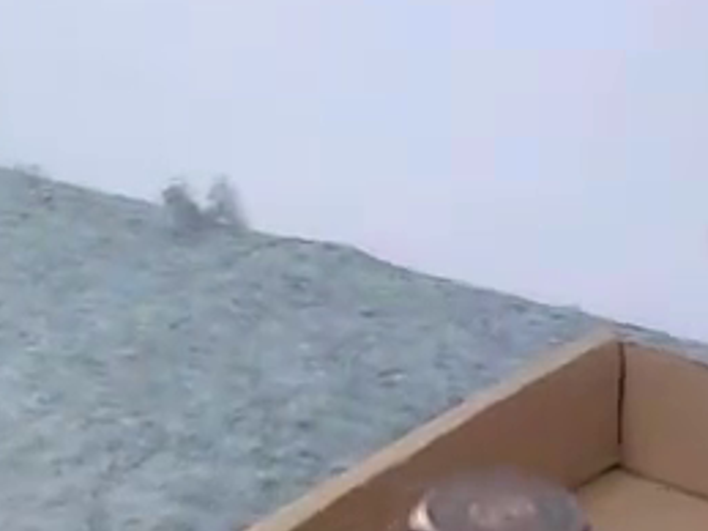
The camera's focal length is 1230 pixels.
Which one is more distant from the lens: the spot at 657,524 or the spot at 116,329?
=> the spot at 116,329
Quick one: depth of the spot at 6,15? Give it in inches.
=> around 22.5in
Find the depth of the spot at 64,143. Give it in inches.
=> around 22.7in
How far into the scene is the spot at 127,231, counting from the camera? Give it in inches.
=> around 20.5in
What's the 3D distance the spot at 148,154 to the spot at 116,329? Give it in inches.
=> around 5.6in
